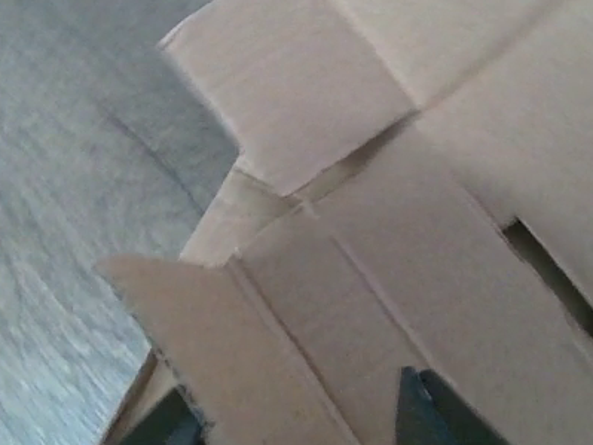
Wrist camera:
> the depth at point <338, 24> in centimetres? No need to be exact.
Along the camera's viewing axis, point <338, 24> is 13 cm out.
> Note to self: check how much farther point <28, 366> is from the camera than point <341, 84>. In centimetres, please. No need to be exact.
From the viewpoint, point <28, 366> is farther than point <341, 84> by approximately 5 cm.
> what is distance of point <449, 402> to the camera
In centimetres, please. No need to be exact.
Point <449, 402> appears at a camera distance of 8 cm.
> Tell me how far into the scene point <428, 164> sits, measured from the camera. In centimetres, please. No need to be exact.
Point <428, 164> lies at roughly 13 cm from the camera.
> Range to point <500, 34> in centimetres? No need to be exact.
Point <500, 34> sits 12 cm from the camera.
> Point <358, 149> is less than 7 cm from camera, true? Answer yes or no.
no
